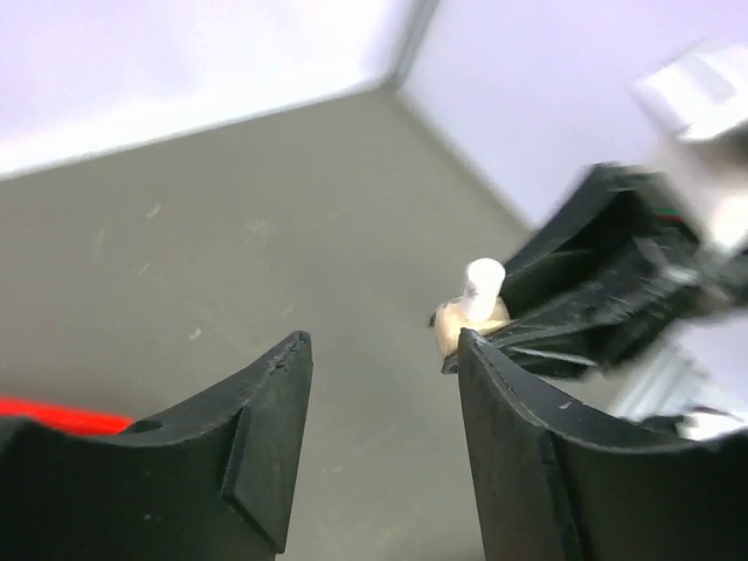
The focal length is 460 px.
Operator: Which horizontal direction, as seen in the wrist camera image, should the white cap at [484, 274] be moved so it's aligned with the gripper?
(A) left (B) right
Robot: A
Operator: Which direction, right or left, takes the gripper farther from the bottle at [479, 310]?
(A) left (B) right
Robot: A
